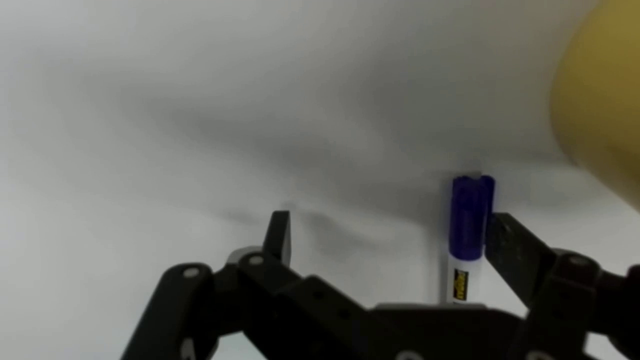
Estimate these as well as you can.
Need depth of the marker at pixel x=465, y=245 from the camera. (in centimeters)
16.8
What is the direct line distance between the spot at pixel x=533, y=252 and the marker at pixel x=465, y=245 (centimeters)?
4.2
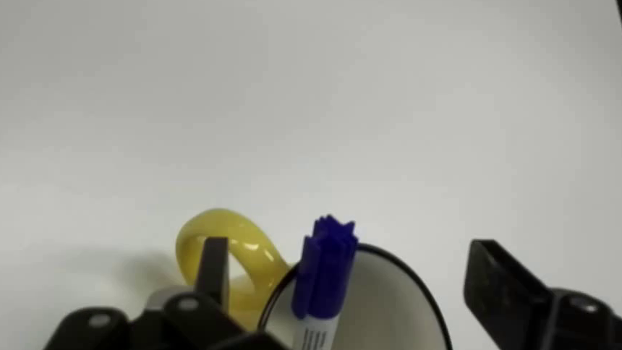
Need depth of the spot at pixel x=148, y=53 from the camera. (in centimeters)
26.9
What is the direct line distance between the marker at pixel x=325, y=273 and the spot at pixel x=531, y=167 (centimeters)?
32.6
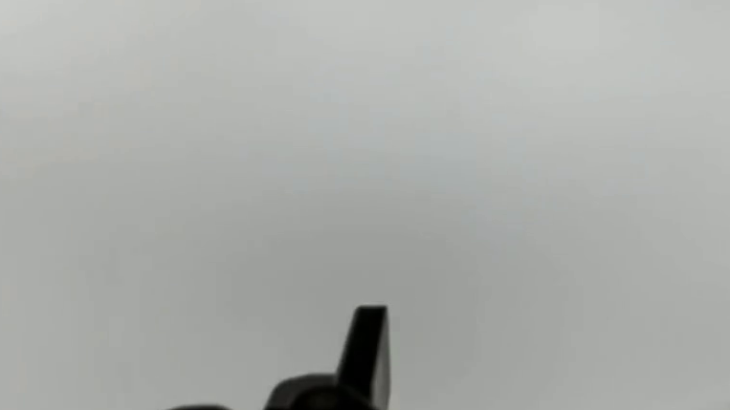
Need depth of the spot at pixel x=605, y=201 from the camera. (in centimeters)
52.1
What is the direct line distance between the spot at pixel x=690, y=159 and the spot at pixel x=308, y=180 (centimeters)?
28.9
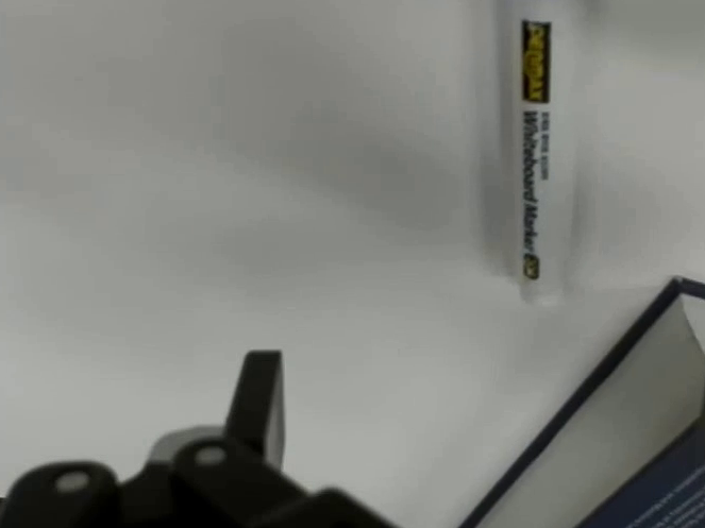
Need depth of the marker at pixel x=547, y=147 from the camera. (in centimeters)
18.6
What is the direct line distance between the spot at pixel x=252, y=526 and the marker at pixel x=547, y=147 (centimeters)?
12.4
